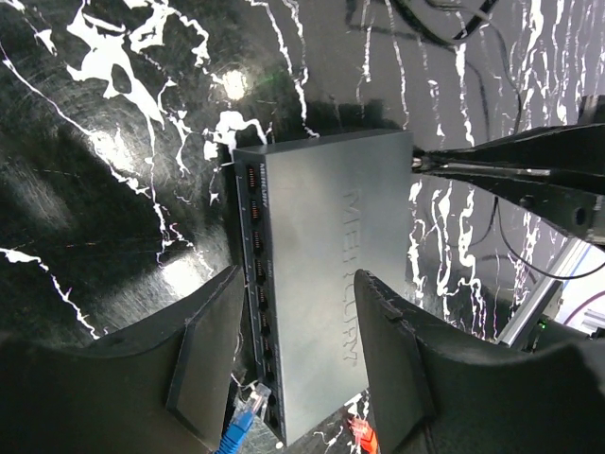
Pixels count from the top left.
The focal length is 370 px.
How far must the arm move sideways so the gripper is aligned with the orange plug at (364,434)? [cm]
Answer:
5 to the right
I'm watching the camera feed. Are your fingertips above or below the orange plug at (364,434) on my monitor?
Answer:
above
